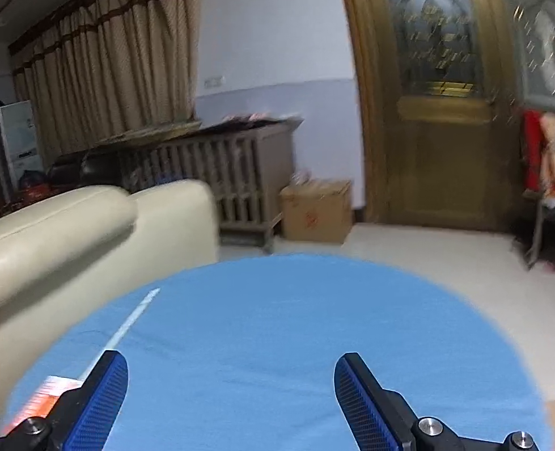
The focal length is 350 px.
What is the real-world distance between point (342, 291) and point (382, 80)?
87.88 inches

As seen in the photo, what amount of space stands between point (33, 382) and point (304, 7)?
2865 mm

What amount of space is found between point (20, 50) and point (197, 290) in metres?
4.680

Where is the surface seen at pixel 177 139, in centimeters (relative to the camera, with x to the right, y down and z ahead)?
(-70.1, -62.8, 237.3)

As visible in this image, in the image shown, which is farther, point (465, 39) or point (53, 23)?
point (53, 23)

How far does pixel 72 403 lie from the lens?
76mm

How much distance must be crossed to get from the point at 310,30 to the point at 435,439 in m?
2.871

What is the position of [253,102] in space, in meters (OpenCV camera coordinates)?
(-0.182, -1.045, 2.825)

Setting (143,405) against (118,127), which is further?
(118,127)

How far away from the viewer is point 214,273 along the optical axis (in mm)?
847

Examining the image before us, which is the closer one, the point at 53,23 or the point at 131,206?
the point at 131,206

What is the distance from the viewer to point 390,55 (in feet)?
7.695

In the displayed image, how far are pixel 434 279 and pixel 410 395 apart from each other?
5.522 feet

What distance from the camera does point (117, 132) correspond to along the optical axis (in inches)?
128.43

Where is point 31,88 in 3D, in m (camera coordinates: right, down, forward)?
(-3.017, -1.855, 3.371)

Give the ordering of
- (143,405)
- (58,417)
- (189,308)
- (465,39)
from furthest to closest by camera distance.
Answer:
(465,39)
(189,308)
(143,405)
(58,417)

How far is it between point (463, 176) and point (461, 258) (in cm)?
72.4

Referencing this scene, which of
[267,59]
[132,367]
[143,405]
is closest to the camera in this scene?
[143,405]

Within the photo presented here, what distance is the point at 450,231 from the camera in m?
2.592

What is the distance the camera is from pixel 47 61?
3.153 meters

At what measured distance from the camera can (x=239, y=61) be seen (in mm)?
2727

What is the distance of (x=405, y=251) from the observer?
233.6 centimetres

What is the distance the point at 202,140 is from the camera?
2.316m
